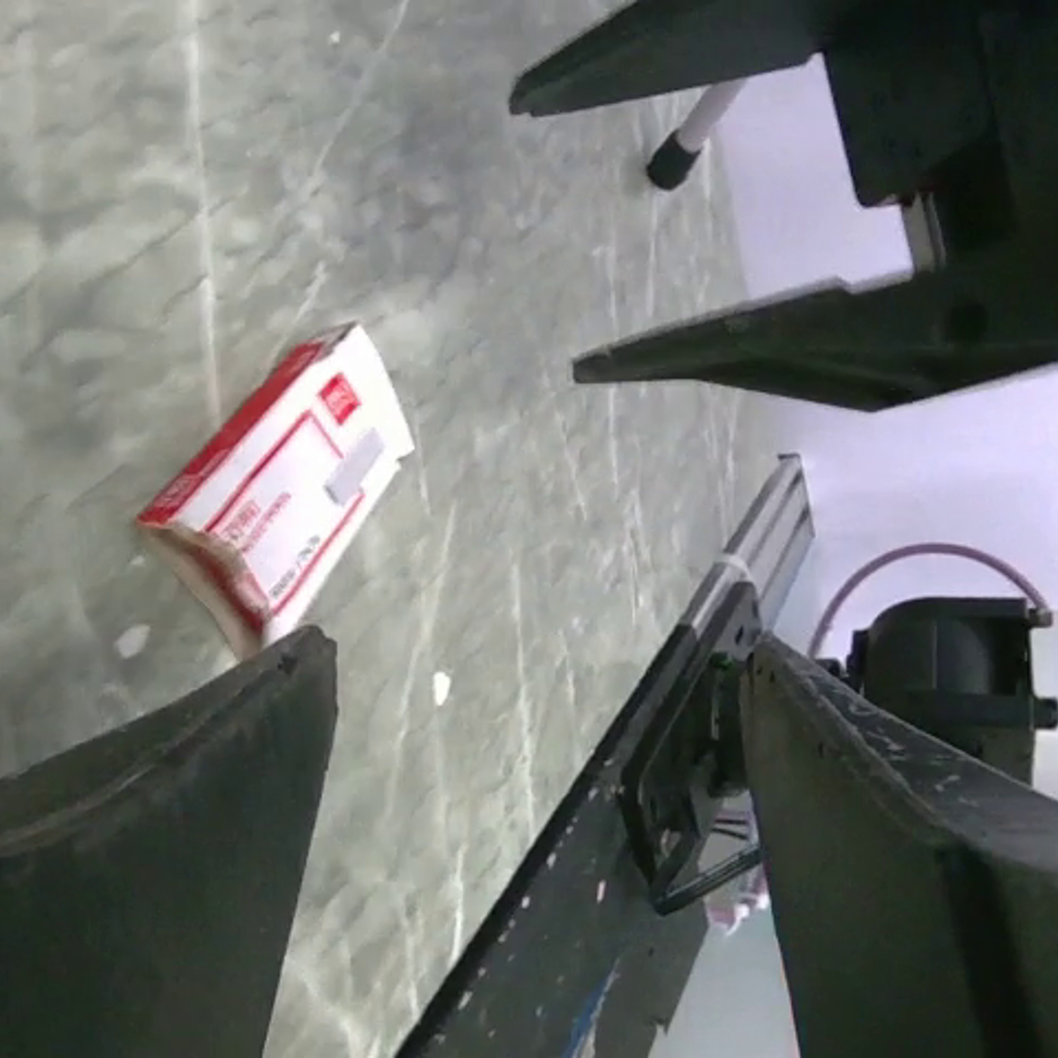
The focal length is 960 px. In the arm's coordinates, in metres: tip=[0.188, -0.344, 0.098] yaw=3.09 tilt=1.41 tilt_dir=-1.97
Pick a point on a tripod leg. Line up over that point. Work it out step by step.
Tripod leg: at (671, 164)
Spot straight below the gripper: (131, 675)
Error right in the picture ~ 0.236 m
Error up in the picture ~ 0.279 m
Picture right, in the arm's axes = (cos(yaw), sin(yaw)) = (cos(3.09), sin(3.09)) = (-0.999, 0.052)
Picture up, in the arm's axes = (-sin(yaw), cos(yaw)) = (-0.052, -0.999)
Move = error right * picture right + error up * picture up = 0.236 * (-0.999, 0.052) + 0.279 * (-0.052, -0.999) = (-0.250, -0.266) m
Goal = tip + move = (0.188, -0.344) + (-0.250, -0.266) = (-0.062, -0.610) m
Length of the move = sqrt((-0.250)**2 + (-0.266)**2) = 0.365 m
Lined up before the move (within 0.02 m)? 0.365 >= 0.02, so no
